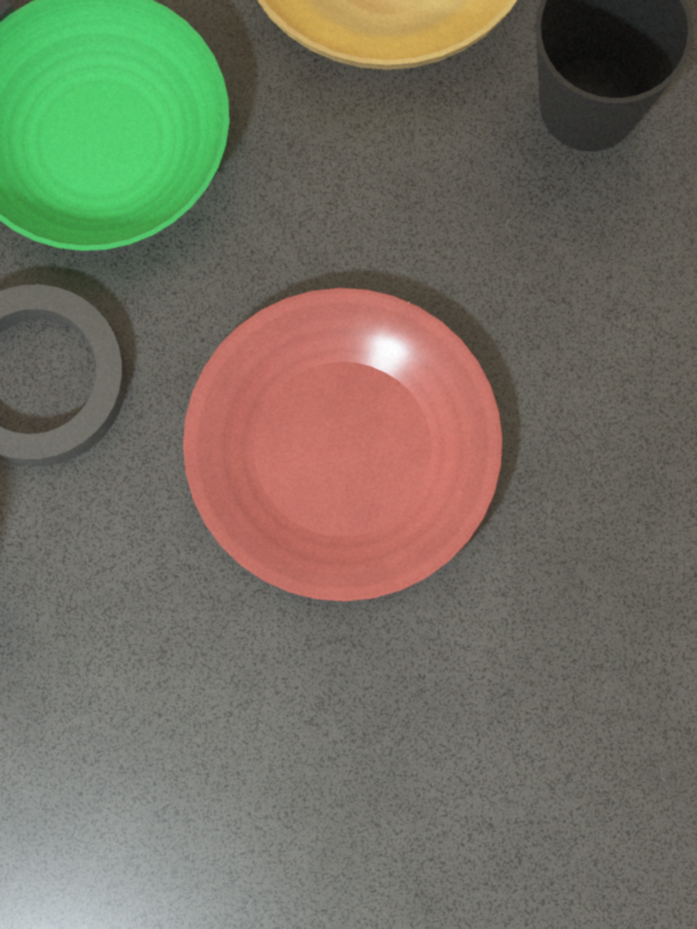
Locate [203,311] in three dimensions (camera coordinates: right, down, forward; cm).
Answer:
(-8.8, -9.3, 113.5)

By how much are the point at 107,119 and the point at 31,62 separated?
0.058 metres

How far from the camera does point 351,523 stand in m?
1.107

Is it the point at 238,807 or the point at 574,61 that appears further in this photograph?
the point at 574,61

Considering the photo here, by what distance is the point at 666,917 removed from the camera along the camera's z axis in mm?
1069

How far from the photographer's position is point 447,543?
1.088m

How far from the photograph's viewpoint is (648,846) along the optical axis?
3.531 feet

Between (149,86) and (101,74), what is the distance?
0.031 m

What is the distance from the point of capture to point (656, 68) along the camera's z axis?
3.634 feet

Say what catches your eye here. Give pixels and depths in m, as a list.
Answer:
- plate [342, 444]: 1.116 m
- bowl [104, 121]: 1.154 m

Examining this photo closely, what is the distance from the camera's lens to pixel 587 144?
1.136 meters

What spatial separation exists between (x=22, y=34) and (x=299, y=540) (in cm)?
35.2

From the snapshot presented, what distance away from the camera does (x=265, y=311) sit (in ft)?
3.647

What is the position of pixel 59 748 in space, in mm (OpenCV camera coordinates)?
(-168, 165, 1088)

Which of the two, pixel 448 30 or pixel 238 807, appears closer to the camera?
pixel 238 807

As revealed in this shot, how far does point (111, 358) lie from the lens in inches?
43.53

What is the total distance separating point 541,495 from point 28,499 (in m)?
0.306

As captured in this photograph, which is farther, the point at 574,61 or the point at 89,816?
the point at 574,61
